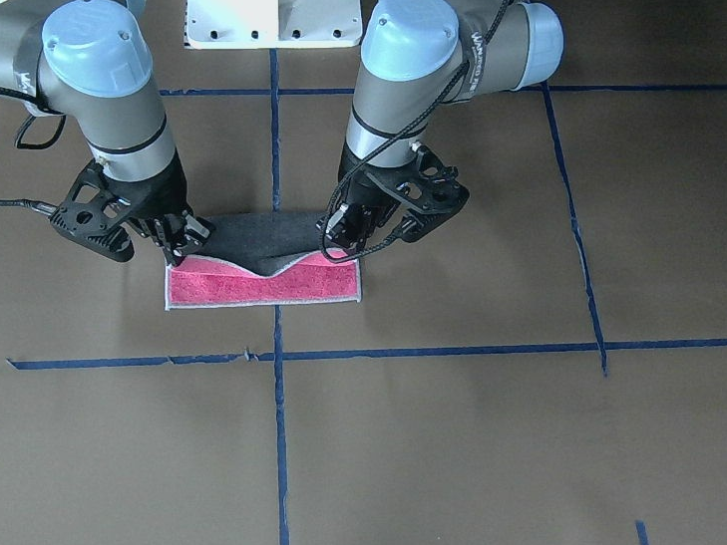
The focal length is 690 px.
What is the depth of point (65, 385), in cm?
81.0
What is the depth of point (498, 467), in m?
0.792
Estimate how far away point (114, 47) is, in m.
0.529
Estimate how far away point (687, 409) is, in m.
0.831
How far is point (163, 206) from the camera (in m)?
0.682
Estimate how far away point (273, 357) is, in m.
0.832
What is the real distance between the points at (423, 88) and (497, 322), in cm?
37.2
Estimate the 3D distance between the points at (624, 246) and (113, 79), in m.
0.692
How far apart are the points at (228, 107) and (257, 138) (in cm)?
7.0
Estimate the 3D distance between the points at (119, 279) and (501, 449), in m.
0.510
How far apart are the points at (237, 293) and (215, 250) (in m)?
0.060
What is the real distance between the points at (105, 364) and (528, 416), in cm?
50.7
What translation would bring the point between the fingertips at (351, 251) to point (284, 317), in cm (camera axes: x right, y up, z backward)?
-8.2, -8.1, -0.5
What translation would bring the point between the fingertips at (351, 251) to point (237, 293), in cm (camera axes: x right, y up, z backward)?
-14.1, -5.2, -1.3
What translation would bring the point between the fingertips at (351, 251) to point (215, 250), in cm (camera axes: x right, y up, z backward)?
-16.8, 0.2, -0.8
